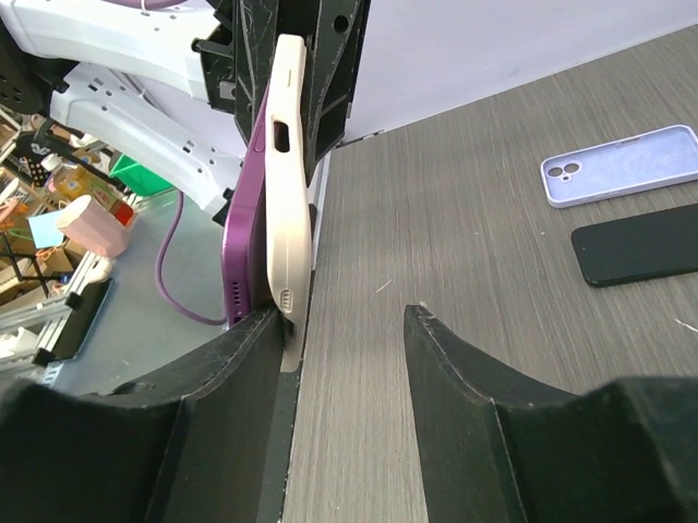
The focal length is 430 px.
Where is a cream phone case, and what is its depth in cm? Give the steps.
Position in the image: (289, 239)
Edge pixels: (266, 203), (308, 202)
Apparent size = √((308 - 266)² + (203 - 202)²) = 42 px
Actual size ≈ 1.1 cm
Distance = focal length · actual size / apparent size = 430 · 1.1 / 42 = 11.3 cm
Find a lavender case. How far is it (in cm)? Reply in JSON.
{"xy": [245, 283], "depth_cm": 11.8}
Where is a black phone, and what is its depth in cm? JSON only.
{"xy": [650, 245], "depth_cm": 39.7}
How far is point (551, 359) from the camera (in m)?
0.38
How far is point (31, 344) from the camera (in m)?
0.76
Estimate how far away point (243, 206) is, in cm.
11.6
